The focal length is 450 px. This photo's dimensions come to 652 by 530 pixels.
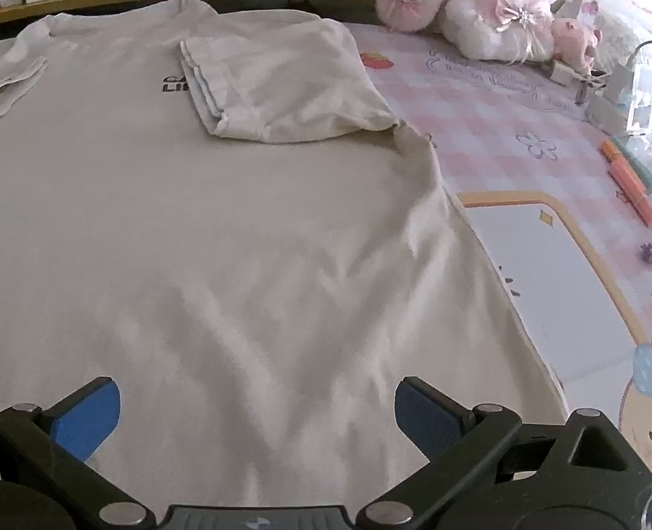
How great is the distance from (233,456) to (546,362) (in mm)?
158

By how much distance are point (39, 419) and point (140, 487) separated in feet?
0.290

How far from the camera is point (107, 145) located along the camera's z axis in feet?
0.901

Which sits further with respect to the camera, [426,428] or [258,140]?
[258,140]

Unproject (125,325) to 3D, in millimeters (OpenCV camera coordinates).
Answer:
(-91, 28, 193)

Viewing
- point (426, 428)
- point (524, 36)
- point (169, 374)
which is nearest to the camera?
point (426, 428)

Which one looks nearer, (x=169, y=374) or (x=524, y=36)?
(x=169, y=374)

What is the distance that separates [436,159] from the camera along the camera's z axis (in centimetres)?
29.1

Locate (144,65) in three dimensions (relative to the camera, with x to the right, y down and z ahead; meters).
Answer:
(-0.155, -0.179, 0.352)

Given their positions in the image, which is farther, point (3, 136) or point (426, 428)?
point (3, 136)

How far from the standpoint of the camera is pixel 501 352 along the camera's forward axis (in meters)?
0.217

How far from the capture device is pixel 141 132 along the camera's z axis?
0.288 m

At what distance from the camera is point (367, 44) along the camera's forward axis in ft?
1.471

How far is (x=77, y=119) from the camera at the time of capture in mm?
290

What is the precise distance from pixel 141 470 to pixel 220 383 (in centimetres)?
5.0

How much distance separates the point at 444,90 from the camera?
0.402 m

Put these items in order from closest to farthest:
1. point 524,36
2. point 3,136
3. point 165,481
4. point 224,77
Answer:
point 165,481 < point 3,136 < point 224,77 < point 524,36

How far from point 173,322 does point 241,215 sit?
0.077 metres

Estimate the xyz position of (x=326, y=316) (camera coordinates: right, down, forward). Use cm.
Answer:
(0.0, 2.4, 21.4)

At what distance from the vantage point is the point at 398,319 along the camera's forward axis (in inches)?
8.59

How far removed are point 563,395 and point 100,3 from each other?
1.838 ft

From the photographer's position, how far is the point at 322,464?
169mm

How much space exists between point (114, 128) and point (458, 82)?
0.328 m
